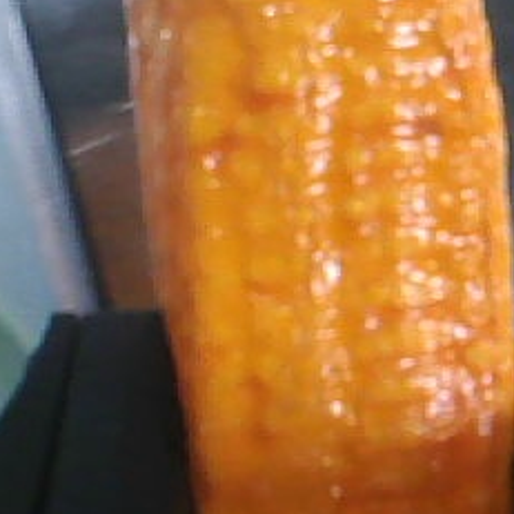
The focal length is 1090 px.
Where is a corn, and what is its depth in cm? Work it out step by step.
Location: (319, 121)
Edge pixels: (147, 216), (506, 184)
Size in pixels = sqrt((506 - 147)^2 + (216 - 184)^2) = 360 px
Real size ≈ 3.3 cm
Distance from the camera = focal length * real size / size in pixels = 1090 * 3.3 / 360 = 10.0 cm
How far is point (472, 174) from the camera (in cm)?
9.9
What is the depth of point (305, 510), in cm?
9.2
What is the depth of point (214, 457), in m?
0.092
